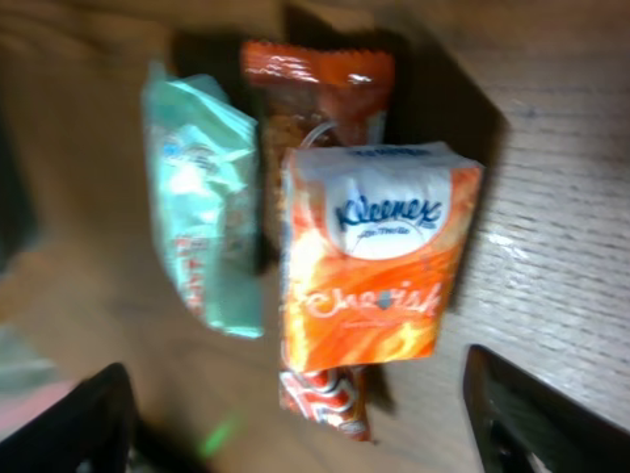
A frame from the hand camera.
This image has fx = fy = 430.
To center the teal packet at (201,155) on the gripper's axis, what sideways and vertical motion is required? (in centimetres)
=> 3.1 cm to the left, 3.4 cm up
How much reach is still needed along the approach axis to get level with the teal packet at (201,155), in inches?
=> About 3.1 in
